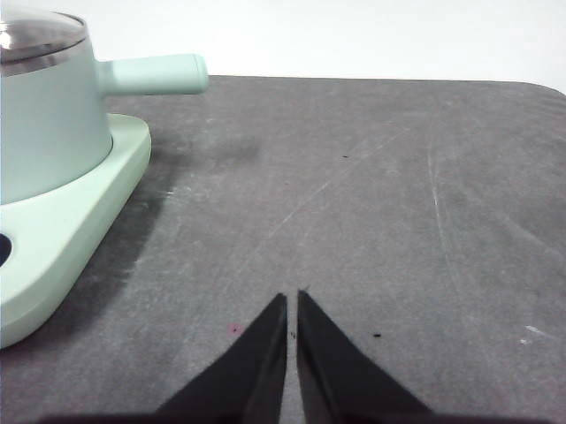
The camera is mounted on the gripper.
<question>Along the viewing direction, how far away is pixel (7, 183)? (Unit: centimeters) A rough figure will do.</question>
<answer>Around 26 centimeters.</answer>
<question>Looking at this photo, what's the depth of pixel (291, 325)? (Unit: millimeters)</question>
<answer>256 millimeters or so.</answer>
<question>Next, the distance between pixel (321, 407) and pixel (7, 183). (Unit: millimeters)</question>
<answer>Roughly 265 millimeters.</answer>
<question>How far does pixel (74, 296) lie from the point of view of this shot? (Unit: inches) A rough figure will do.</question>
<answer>The camera is 11 inches from pixel (74, 296).</answer>
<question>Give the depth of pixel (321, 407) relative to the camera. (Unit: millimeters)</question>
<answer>About 82 millimeters.</answer>
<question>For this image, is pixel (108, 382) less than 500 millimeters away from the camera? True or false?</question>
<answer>true</answer>
